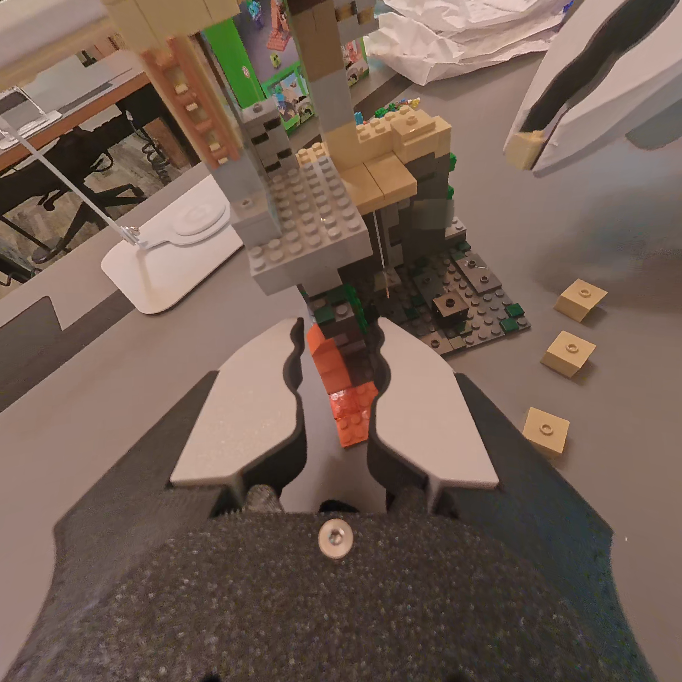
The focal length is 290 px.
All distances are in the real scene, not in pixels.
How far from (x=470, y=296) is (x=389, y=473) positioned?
0.15 meters

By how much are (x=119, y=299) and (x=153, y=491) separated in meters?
0.31

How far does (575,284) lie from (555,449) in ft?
0.32

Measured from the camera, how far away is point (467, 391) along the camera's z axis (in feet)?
0.28

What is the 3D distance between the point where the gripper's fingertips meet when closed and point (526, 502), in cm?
10.3

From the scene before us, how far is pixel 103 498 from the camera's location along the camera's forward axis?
0.06m

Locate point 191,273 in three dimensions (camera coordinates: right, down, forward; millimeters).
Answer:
(-145, -66, 279)

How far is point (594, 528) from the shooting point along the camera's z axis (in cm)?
11.9

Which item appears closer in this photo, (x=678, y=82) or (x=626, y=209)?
(x=678, y=82)

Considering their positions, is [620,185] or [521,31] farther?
[521,31]

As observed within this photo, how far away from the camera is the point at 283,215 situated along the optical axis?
12.2 cm

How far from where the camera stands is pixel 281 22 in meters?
0.33

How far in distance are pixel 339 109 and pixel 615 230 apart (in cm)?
19.7

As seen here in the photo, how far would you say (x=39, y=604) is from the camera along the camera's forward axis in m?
0.16

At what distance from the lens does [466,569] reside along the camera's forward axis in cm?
4.6

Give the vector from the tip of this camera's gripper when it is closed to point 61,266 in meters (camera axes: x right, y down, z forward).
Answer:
(-0.351, -0.085, 0.218)

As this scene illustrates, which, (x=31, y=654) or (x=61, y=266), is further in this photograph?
(x=61, y=266)

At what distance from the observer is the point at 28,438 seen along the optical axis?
22.6 centimetres

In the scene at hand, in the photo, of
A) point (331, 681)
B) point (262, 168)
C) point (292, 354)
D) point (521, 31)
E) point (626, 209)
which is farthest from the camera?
point (521, 31)

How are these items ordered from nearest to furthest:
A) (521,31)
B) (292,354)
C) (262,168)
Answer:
(292,354), (262,168), (521,31)

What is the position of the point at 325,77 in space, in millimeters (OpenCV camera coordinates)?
(-6, -111, 120)

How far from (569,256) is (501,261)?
1.60 inches

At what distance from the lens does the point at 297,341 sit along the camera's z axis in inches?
4.61

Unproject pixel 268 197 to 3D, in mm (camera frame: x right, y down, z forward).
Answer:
(-30, -59, 117)

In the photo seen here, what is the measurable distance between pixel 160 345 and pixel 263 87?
336mm

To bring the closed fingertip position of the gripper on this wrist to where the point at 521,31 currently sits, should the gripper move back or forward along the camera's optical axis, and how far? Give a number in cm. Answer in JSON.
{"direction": "forward", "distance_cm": 20.2}

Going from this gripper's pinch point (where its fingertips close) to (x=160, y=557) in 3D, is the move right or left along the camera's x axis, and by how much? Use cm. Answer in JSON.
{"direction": "left", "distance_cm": 2.8}
